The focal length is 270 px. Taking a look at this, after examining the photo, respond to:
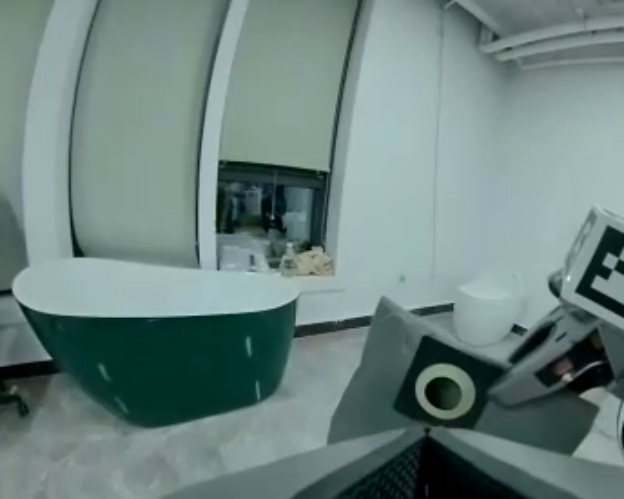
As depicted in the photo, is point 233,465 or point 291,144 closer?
point 233,465

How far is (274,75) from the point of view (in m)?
1.776

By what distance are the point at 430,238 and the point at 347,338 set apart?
107.8 cm

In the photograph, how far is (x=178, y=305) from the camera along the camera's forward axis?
1476 millimetres

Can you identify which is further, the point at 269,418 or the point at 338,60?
the point at 338,60

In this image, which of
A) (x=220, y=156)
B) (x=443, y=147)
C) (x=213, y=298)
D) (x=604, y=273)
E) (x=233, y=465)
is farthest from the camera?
(x=443, y=147)

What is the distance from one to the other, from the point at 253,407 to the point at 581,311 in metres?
1.426

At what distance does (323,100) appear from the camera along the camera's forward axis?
1895 millimetres

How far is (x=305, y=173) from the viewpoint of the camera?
1991mm

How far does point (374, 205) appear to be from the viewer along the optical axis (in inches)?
77.34

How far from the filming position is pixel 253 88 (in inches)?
69.20

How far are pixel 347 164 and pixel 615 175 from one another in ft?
6.371

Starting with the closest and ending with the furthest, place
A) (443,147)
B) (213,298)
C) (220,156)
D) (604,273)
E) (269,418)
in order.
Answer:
1. (604,273)
2. (269,418)
3. (213,298)
4. (220,156)
5. (443,147)

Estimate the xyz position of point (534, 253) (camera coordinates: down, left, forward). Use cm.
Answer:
(-3.6, -179.1, 177.2)

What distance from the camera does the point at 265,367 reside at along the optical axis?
4.120 feet

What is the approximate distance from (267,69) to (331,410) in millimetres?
2028

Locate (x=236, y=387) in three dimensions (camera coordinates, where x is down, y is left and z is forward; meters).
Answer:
(0.597, 0.371, 1.203)

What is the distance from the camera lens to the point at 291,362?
1.647m

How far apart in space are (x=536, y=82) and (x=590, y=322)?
2843mm

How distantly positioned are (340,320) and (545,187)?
2.006 meters

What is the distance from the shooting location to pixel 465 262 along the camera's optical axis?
2.315m

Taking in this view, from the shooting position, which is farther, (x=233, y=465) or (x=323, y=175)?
(x=323, y=175)

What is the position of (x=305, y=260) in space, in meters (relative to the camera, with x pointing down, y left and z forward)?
(0.073, 0.044, 1.938)
